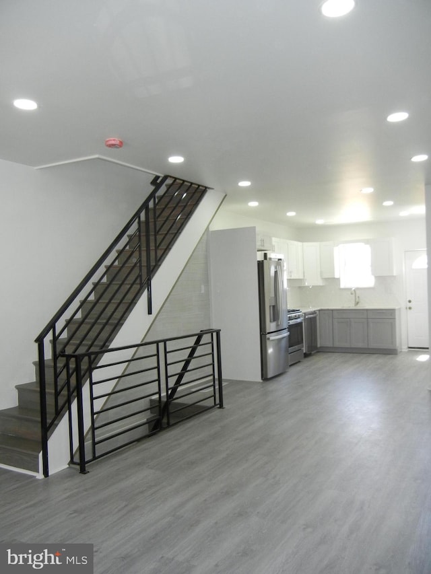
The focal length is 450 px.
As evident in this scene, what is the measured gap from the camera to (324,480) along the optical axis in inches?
132

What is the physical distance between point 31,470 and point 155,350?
88.9 inches

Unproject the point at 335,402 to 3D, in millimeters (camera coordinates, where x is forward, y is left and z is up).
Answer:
(5496, -1445, -1392)

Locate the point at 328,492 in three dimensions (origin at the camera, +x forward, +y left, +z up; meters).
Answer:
(3.15, -0.78, -1.42)

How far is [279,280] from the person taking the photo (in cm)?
714

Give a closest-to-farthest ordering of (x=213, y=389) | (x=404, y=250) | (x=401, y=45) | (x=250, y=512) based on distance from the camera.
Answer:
(x=401, y=45) → (x=250, y=512) → (x=213, y=389) → (x=404, y=250)

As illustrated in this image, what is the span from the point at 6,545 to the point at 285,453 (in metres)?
2.21

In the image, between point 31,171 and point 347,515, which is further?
point 31,171

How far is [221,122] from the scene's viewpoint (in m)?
3.53

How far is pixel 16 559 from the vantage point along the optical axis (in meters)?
2.48

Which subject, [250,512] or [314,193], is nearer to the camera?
[250,512]

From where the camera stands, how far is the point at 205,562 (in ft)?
7.82

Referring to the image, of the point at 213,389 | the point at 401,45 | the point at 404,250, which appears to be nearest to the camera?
the point at 401,45

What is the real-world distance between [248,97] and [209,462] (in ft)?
9.36

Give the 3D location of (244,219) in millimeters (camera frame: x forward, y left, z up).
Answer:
(8406, -542, 1245)

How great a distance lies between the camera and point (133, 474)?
3.60 m

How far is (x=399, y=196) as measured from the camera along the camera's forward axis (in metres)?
6.80

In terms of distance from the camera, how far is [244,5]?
205 centimetres

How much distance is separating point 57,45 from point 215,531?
2.82 meters

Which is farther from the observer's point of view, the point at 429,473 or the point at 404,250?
the point at 404,250

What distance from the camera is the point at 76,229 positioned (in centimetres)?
525

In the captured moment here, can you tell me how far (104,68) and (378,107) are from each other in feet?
6.51

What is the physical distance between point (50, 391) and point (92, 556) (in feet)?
6.51
